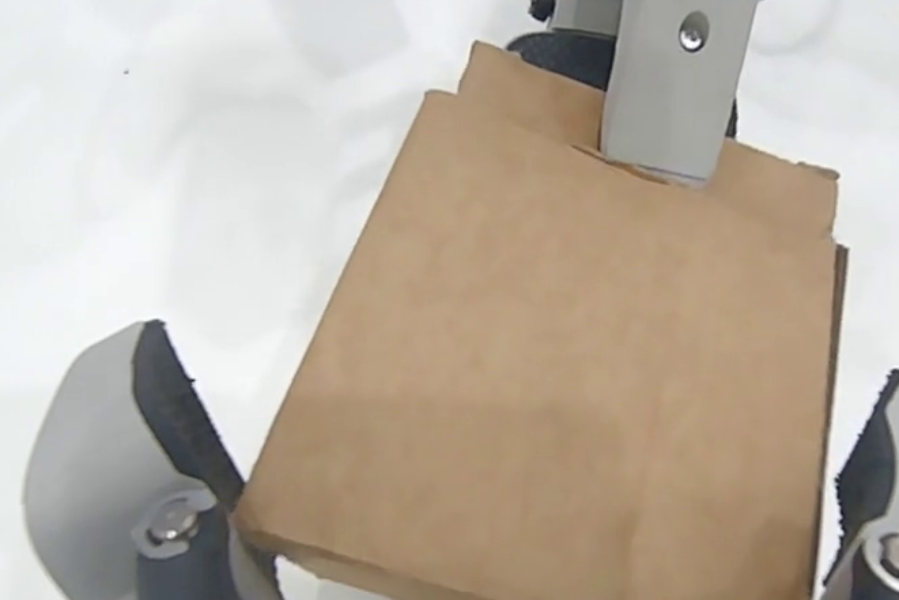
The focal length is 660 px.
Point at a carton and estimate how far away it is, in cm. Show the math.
Location: (562, 377)
Edge pixels: (338, 285), (823, 465)
Size in the image = sqrt((823 - 338)^2 + (465 - 285)^2) = 517 px
Real size: about 8.1 cm
Depth = focal length * real size / size in the image = 660 * 8.1 / 517 = 10.3 cm
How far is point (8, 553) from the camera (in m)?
0.15
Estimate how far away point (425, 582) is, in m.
0.09
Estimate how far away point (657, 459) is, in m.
0.10
